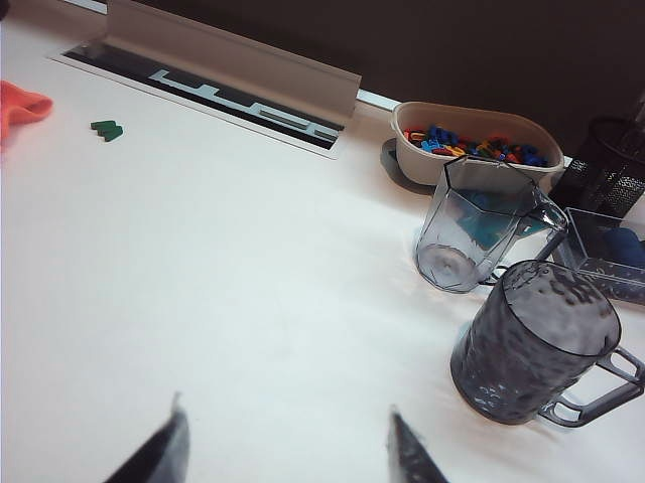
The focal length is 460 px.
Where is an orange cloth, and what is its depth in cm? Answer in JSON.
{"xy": [21, 106], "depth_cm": 47.6}
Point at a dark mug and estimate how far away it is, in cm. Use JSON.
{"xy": [545, 324], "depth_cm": 34.5}
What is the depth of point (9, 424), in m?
0.277
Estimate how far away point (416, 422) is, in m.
0.324
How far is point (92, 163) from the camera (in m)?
0.457
